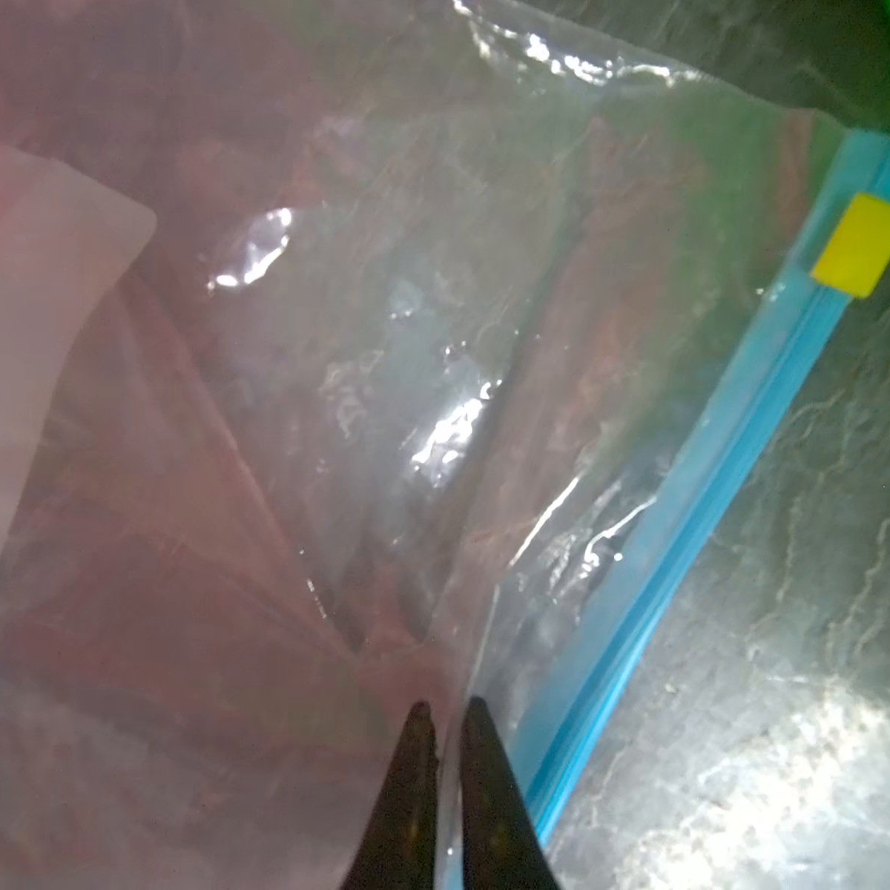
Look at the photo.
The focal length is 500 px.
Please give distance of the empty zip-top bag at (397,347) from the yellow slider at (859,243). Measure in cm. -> 9.2 cm.
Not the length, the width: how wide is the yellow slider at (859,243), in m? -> 0.011 m.
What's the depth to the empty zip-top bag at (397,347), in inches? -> 4.2 in.
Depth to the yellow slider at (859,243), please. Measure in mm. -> 95 mm.
